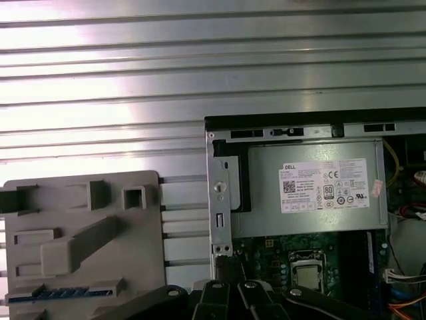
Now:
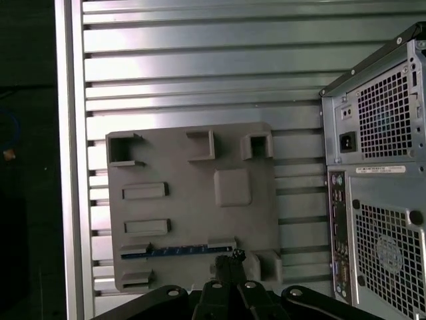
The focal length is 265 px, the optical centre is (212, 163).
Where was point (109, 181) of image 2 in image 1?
[5, 226]
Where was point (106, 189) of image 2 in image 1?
[4, 234]
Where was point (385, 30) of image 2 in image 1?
[271, 81]
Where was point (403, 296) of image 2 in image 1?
out of view
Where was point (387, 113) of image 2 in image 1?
hidden
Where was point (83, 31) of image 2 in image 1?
out of view
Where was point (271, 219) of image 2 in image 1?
[157, 263]
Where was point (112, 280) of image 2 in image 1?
[8, 318]
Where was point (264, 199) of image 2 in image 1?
[150, 244]
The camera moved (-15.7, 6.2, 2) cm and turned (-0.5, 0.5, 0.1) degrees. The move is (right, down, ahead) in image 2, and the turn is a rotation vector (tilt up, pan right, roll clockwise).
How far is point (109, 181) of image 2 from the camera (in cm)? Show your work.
In image 1: (5, 226)
Lens distortion: small
Without the rotation = (5, 226) rotated by (0.5, -0.5, -0.1) degrees = (2, 224)
Shift in x = 2 - 109 = -107 px
Pixels from centre = 2 - 212 = -210 px
Depth = (focal length * move right - pixels from centre * move ahead) / shift = (265 * (-15.7) - (-210) * 2) / (-107) = (-4160.5 - (-420)) / (-107) = -3740.5 / (-107) = 35.0 cm
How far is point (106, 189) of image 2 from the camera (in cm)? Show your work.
In image 1: (4, 234)
Lens distortion: small
Without the rotation = (4, 234) rotated by (0.5, -0.5, -0.1) degrees = (1, 232)
Shift in x = 1 - 106 = -105 px
Pixels from centre = 1 - 212 = -211 px
Depth = (focal length * move right - pixels from centre * move ahead) / shift = (265 * (-15.7) - (-211) * 2) / (-105) = (-4160.5 - (-422)) / (-105) = -3738.5 / (-105) = 35.6 cm
